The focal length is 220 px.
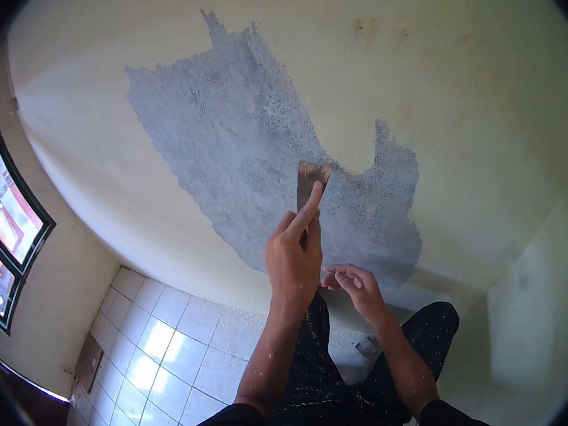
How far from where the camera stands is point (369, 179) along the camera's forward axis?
1.043 ft

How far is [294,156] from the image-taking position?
0.333 metres

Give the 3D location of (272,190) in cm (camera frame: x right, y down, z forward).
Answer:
(-2.2, -4.2, 40.3)

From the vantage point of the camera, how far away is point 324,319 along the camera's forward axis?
59.0 cm

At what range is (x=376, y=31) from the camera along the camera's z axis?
0.530 feet

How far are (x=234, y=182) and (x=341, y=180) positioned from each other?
0.667 feet

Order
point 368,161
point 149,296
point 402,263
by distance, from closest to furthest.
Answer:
point 368,161 < point 402,263 < point 149,296

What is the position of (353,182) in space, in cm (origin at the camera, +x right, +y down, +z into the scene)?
(11.0, -4.8, 33.3)

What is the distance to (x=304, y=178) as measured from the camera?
31.6cm

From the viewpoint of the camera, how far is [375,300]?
0.370 metres

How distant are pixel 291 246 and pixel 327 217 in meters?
0.156

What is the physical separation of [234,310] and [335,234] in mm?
1089

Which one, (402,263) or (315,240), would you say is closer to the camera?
(315,240)

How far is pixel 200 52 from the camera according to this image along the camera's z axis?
0.767ft

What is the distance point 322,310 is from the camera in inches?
23.17

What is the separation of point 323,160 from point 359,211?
121 millimetres

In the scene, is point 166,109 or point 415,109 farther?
point 166,109

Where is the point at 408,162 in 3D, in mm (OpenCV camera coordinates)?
(178, -72, 272)

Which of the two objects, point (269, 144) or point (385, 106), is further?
point (269, 144)

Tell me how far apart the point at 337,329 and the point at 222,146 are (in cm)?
108.6

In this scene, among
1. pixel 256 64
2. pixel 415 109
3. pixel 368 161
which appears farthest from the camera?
pixel 368 161

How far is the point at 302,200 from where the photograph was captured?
32.2 centimetres

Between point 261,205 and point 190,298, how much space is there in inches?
51.26
